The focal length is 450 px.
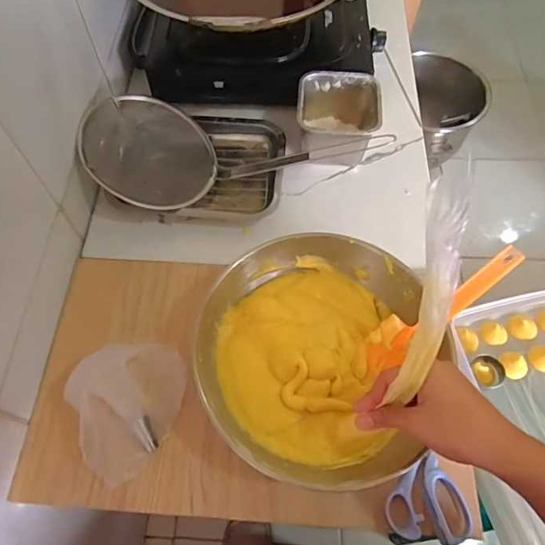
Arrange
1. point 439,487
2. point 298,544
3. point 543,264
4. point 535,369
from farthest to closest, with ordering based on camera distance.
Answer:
point 543,264 → point 298,544 → point 535,369 → point 439,487

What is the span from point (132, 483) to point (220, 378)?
14.5 cm

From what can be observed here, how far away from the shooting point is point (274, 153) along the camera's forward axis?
2.219 feet

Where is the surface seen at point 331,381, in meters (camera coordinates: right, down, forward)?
(0.065, 0.120, 0.501)

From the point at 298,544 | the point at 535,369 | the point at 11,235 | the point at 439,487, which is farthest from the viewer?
the point at 298,544

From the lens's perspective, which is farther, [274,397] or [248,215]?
[248,215]

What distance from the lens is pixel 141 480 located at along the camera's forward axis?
489 mm

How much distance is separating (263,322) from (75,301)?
256 mm

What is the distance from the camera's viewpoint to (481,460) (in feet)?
1.143

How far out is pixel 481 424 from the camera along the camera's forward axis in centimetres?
35.1

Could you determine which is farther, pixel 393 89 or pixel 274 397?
pixel 393 89

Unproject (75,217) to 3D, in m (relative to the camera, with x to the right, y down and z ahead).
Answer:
(-0.269, -0.075, 0.596)

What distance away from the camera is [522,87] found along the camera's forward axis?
1.617 meters

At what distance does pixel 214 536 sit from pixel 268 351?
0.820m

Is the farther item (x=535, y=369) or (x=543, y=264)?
(x=543, y=264)

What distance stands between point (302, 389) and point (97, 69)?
1.726 feet

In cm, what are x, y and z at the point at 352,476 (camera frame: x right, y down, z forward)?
(7.8, 20.1, 45.6)

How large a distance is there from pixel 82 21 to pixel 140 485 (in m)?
0.582

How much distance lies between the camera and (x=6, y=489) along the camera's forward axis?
1.583 feet

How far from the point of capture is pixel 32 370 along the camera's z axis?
516 millimetres

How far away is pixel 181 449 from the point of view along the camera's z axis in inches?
20.10

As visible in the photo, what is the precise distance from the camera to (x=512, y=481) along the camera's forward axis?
341mm

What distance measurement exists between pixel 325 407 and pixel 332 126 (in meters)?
0.444
